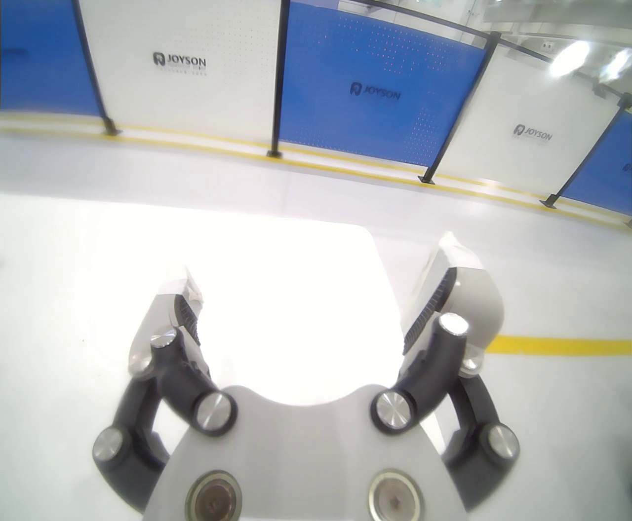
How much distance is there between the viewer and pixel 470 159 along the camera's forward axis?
7.065 ft

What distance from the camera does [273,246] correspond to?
0.397 m

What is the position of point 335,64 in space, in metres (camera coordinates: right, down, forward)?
(0.174, -1.344, 1.660)

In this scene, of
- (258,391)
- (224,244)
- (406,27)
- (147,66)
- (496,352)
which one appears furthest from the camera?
(147,66)

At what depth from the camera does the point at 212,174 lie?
1759mm

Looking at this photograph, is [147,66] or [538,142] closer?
[147,66]

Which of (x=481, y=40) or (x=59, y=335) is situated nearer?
(x=59, y=335)

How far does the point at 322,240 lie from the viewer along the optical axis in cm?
42.6

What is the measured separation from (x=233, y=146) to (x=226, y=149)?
0.079m

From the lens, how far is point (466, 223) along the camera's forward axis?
75.00 inches

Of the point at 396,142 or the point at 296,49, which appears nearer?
the point at 296,49

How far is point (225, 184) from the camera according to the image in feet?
5.580

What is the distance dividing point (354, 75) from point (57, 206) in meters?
1.955

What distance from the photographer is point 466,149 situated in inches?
82.56

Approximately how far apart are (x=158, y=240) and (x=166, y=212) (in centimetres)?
7.0

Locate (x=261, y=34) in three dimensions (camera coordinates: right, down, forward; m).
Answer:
(-0.342, -1.493, 1.561)

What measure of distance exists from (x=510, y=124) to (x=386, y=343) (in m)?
2.597

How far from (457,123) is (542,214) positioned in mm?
1399

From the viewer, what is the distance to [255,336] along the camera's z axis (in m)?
0.283

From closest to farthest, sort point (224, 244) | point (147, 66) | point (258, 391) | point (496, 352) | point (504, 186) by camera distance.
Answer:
point (258, 391)
point (224, 244)
point (496, 352)
point (147, 66)
point (504, 186)

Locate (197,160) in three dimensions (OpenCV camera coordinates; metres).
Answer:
(-0.910, -0.716, 1.867)

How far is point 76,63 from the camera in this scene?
5.336 feet

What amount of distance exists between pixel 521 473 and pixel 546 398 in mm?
419
